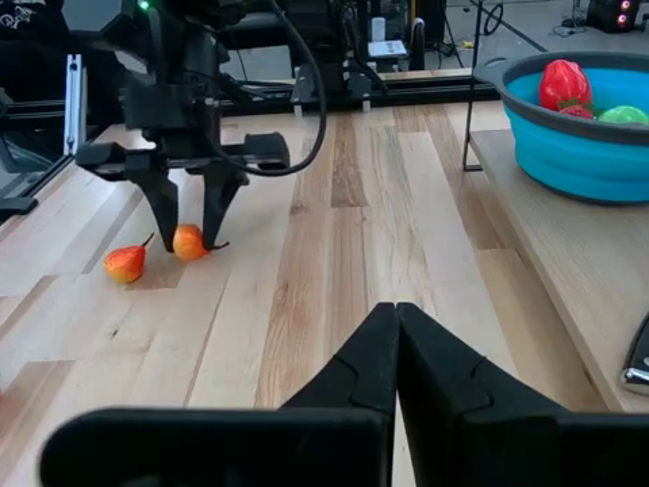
Q: What depth does the camera see pixel <540, 144> at? Report lengths in mm. No need to be exact. Just the number.
A: 337
Q: From where this photo was taken, how far away is pixel <490, 460>? Report lengths in mm. No need to be exact. Just the number.
A: 49
Q: Estimate depth: pixel <219, 361>. Report lengths in mm. No need to be exact. Just the number.
A: 321
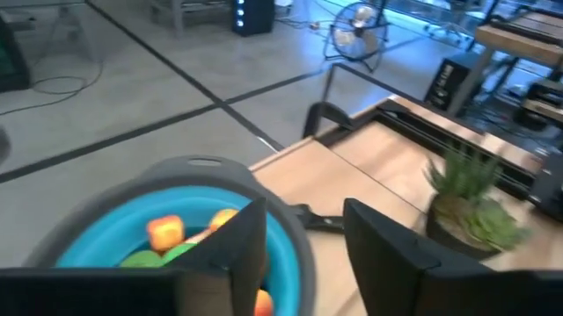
Q: What depth does the camera see pixel <128, 131> at? Report lengths in mm. No need to be exact. Just the number.
A: 1839
Q: From where this photo was taken, how far away is pixel <533, 88>? Report lengths in mm. No need to be exact. Just the number.
A: 311
Q: Estimate depth: pixel <483, 168>. Report lengths in mm. No need to be exact. Just the number.
A: 362
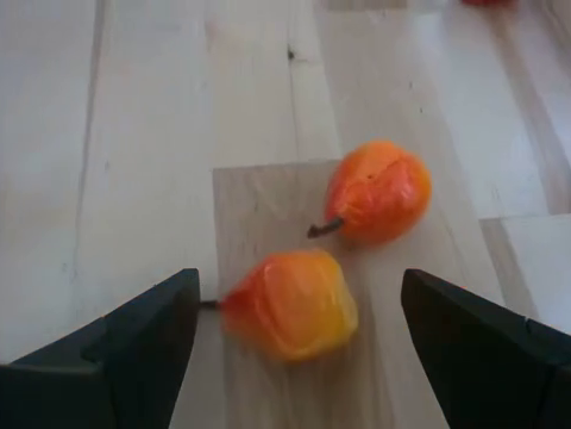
Q: What depth does the camera see pixel <215, 200> at? Report lengths in mm. No need to be exact. Just the number.
A: 127
Q: From where this photo was taken, how far away is pixel <33, 79>? Report lengths in mm. No need to be exact. Just the number.
A: 138
Q: Estimate depth: pixel <339, 292>. Report lengths in mm. No need to be exact. Just the number.
A: 96
